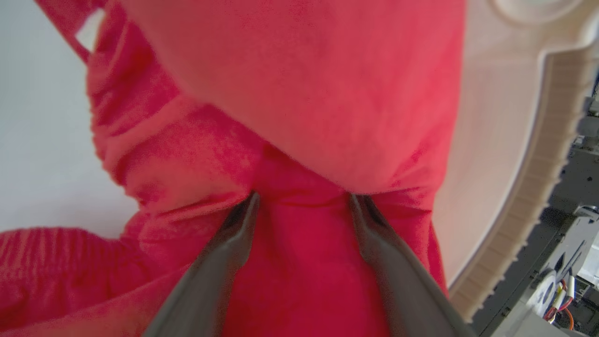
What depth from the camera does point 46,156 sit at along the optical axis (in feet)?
0.316

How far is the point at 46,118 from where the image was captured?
8.8cm
